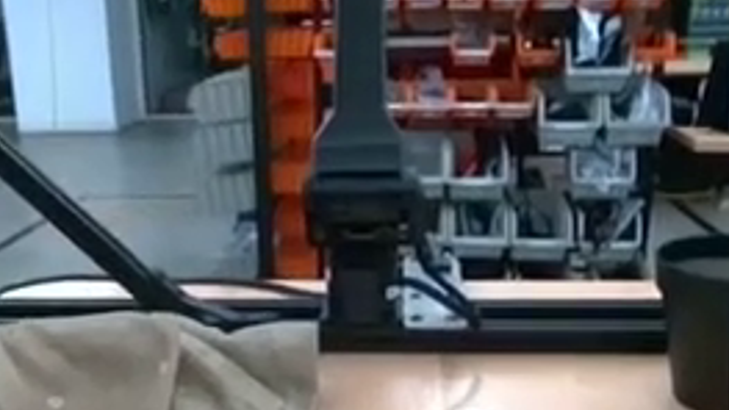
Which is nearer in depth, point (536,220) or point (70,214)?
Point (70,214)

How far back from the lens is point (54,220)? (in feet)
2.2ft

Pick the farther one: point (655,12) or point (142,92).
Point (142,92)

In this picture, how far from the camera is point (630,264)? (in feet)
7.4ft

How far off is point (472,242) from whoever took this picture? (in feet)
7.4ft

